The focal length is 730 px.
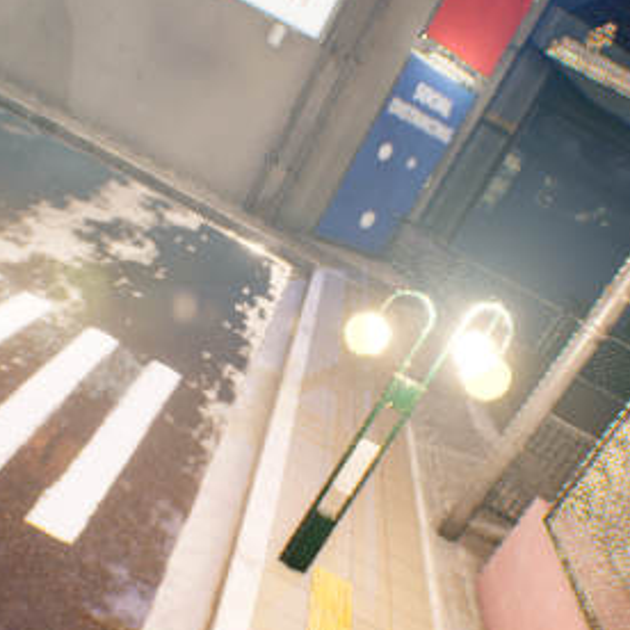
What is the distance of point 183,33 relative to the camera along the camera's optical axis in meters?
15.3

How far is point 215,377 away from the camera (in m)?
8.11

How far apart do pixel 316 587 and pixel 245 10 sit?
1293 cm

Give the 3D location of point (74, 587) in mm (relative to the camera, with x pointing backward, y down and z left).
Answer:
(-4377, 1684, 1500)

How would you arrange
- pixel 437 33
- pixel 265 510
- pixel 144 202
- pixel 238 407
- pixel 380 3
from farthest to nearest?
pixel 437 33 > pixel 380 3 > pixel 144 202 > pixel 238 407 > pixel 265 510

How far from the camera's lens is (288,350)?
9944mm

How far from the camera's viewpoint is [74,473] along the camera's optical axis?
534 cm

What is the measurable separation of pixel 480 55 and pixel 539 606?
45.9 ft

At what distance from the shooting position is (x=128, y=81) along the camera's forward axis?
51.2 ft

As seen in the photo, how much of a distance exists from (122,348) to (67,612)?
146 inches

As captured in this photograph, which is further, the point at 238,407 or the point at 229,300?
the point at 229,300

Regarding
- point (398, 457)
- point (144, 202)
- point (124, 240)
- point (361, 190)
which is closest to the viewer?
point (398, 457)

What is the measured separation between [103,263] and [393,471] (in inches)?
181

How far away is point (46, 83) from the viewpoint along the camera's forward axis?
51.5 ft

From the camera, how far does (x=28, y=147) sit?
41.1 feet

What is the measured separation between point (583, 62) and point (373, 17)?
388 inches

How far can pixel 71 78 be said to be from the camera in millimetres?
15642

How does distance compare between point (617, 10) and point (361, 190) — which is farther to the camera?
point (617, 10)

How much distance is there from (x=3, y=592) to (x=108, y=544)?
35.4 inches

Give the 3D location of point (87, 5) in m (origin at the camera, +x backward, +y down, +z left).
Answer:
(-15.22, -6.60, 4.90)

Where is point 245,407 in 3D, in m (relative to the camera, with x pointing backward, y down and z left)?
(-7.81, 0.99, 0.78)

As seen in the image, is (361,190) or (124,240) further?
(361,190)

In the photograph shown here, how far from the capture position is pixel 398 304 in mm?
15067
